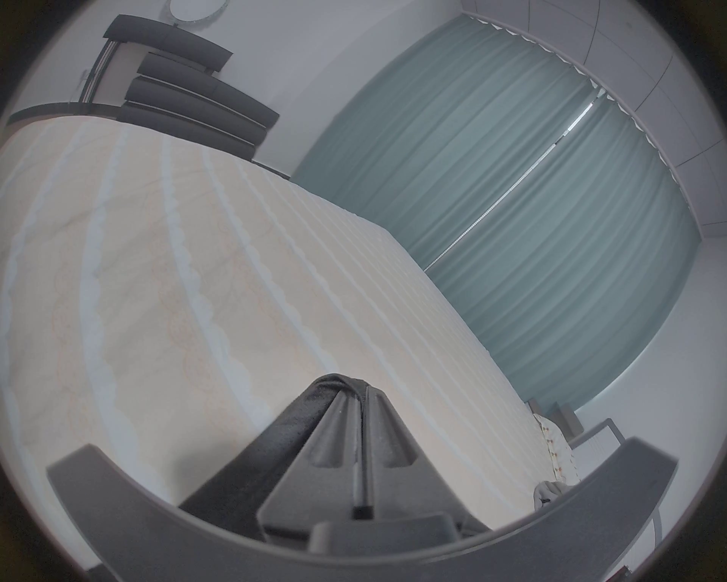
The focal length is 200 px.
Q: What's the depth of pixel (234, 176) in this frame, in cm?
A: 27.9 centimetres
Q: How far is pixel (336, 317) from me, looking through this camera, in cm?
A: 22.9 centimetres
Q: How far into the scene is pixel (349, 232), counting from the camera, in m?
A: 0.533 metres
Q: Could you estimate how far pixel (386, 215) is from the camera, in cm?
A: 141.0 centimetres
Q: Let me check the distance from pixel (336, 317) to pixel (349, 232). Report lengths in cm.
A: 36.1 centimetres
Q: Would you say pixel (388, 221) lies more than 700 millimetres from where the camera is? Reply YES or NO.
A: YES
